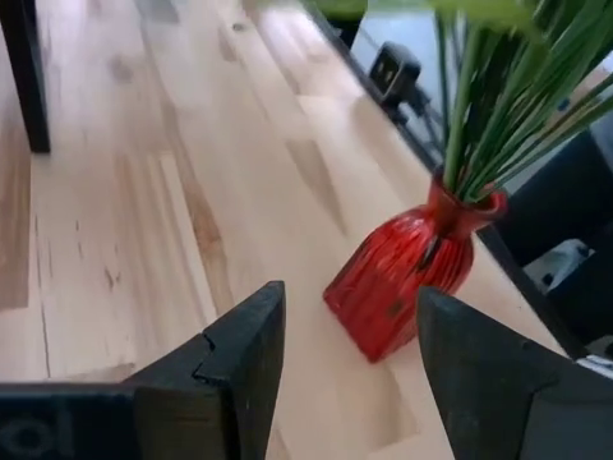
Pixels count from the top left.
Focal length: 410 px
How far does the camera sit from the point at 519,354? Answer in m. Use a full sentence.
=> From the viewpoint of this photo, the point at 519,354 is 0.067 meters away.
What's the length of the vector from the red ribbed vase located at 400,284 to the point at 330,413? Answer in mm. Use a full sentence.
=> The segment joining the red ribbed vase located at 400,284 and the point at 330,413 has a length of 73 millimeters.
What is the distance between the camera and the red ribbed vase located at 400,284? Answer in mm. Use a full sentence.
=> Looking through the camera, the red ribbed vase located at 400,284 is about 207 millimeters away.
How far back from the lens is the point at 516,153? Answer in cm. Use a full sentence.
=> The range from the camera to the point at 516,153 is 16.1 centimeters.
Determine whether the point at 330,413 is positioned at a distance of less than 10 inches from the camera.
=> Yes
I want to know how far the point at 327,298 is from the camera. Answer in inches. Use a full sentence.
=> The point at 327,298 sits 9.7 inches from the camera.
